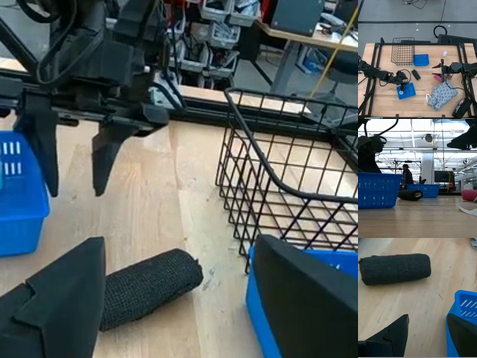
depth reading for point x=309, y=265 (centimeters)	8.5
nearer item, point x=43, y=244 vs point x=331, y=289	point x=331, y=289
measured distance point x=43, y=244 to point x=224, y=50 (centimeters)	204.0
